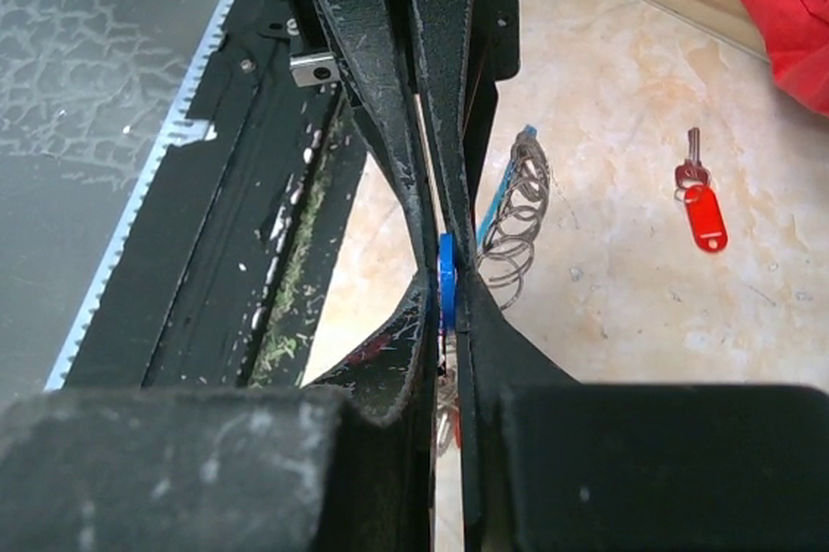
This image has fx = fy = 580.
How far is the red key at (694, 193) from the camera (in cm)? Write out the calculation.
Actual span ≈ 2.6 cm
Edges: (677, 198), (713, 188)
Span in pixels = √((713 - 677)² + (198 - 188)²) = 37 px
Depth = focal length · actual span / span in pixels = 580 · 2.6 / 37 = 40.8 cm
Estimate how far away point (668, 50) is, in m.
0.45
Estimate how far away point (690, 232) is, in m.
0.39
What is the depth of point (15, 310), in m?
0.40
